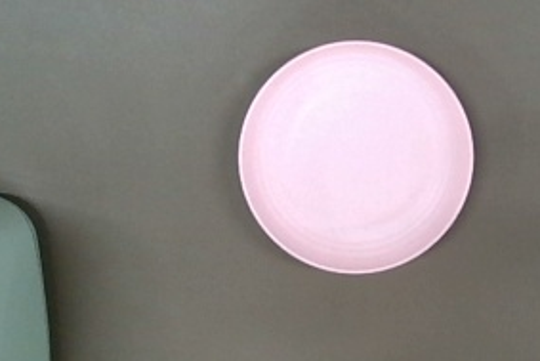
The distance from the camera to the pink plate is 0.650 meters.
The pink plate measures 0.199 meters across.
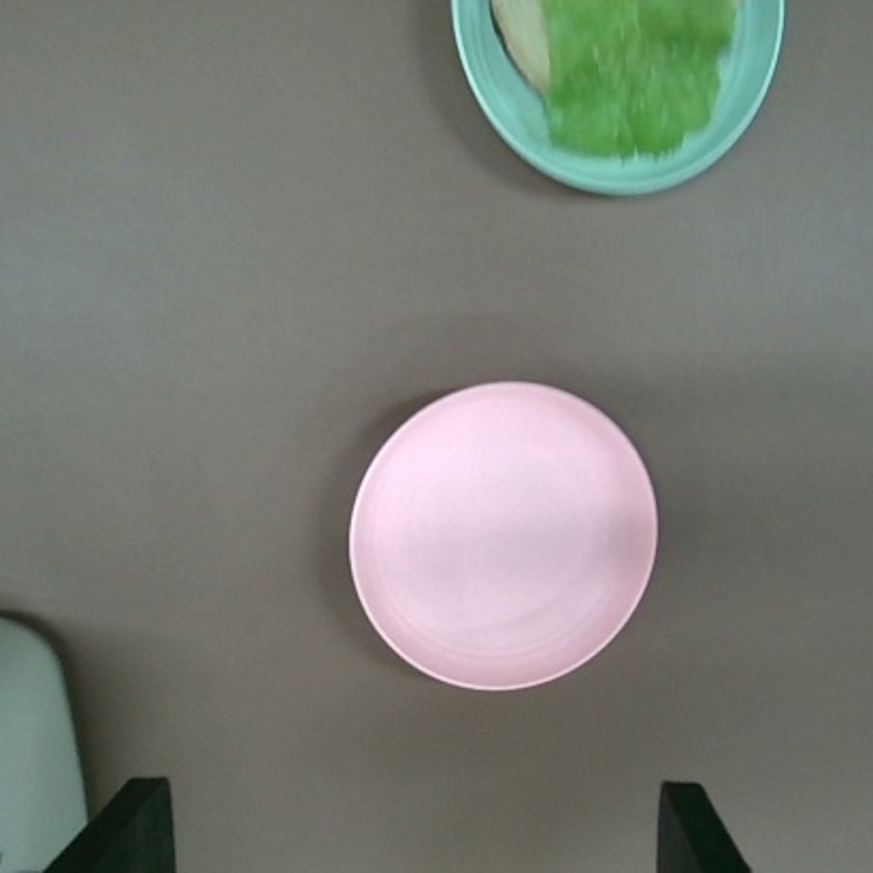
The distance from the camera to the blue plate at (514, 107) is 0.475 meters.
